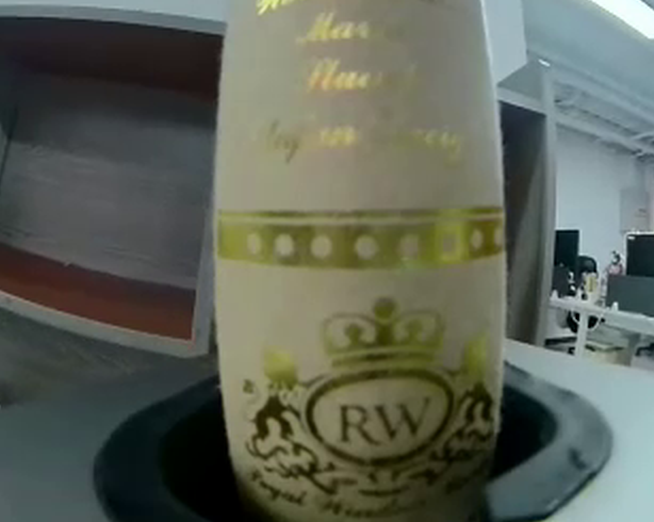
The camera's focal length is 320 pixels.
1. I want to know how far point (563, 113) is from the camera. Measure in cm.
approximately 282.0 centimetres
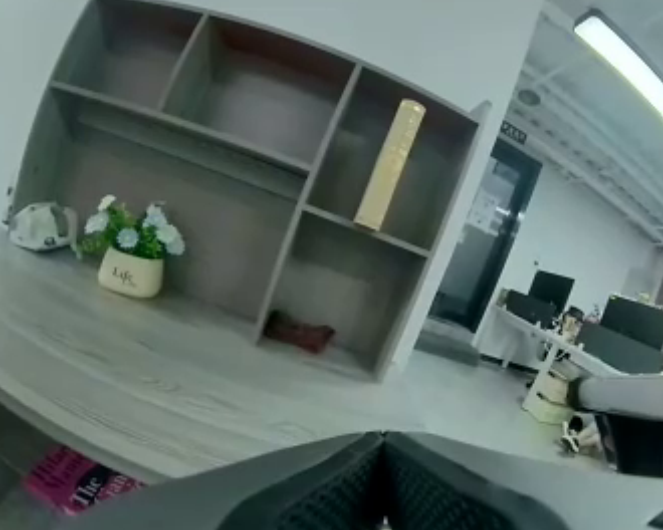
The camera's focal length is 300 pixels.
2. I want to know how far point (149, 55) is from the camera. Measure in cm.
approximately 59.7 centimetres
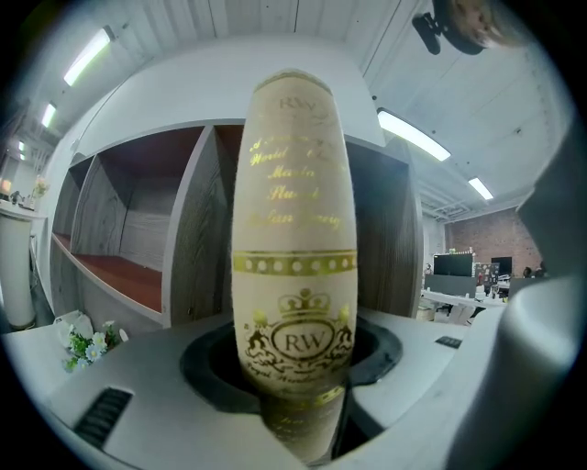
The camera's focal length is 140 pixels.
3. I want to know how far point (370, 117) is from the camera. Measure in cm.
approximately 32.9 centimetres
